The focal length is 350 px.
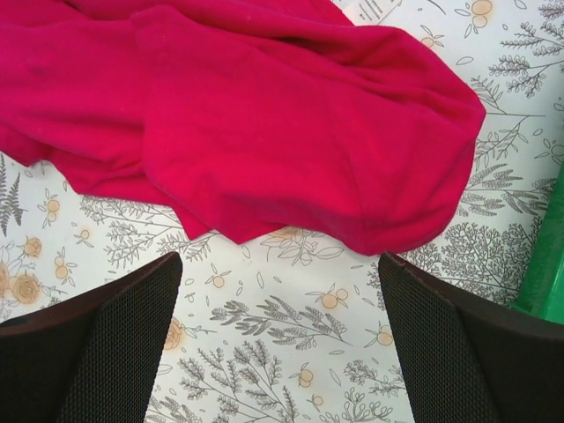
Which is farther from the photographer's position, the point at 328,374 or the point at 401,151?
the point at 328,374

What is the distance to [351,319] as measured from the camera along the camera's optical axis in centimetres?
25.6

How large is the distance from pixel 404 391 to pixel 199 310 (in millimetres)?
166

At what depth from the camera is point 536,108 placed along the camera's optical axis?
23.3 cm

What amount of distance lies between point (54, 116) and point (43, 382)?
0.888 ft

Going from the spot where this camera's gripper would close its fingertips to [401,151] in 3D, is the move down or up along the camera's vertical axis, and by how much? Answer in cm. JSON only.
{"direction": "up", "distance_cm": 5.7}

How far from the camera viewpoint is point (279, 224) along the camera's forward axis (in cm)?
26.5

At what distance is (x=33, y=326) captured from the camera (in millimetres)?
70

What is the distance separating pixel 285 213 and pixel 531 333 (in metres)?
0.189

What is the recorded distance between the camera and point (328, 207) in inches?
8.77

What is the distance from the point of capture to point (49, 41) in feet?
0.849

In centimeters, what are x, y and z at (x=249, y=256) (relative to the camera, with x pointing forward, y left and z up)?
(27.3, 2.6, -3.3)

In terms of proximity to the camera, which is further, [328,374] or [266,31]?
[328,374]

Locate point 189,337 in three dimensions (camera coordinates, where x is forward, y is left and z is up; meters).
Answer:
(0.282, 0.076, -0.100)

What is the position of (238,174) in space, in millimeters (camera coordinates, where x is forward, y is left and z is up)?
(245, 31, 29)

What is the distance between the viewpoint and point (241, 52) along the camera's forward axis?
0.239m

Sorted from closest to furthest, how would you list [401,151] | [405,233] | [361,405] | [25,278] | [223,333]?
1. [401,151]
2. [405,233]
3. [361,405]
4. [223,333]
5. [25,278]

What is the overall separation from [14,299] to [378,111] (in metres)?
0.356

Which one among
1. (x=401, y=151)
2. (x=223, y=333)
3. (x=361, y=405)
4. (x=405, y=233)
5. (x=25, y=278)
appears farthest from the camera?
(x=25, y=278)

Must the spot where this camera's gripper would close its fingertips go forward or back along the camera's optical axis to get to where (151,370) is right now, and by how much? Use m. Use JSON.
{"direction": "back", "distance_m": 0.034}

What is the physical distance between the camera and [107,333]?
0.287 ft

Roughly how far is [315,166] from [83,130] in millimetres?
193

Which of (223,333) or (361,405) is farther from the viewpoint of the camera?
(223,333)

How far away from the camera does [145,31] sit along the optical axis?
245mm

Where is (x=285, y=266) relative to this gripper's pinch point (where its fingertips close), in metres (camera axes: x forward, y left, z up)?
(0.118, -0.004, -0.020)

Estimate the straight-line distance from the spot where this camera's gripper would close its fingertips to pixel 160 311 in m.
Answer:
0.052

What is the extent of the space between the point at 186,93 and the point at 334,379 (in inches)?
9.44
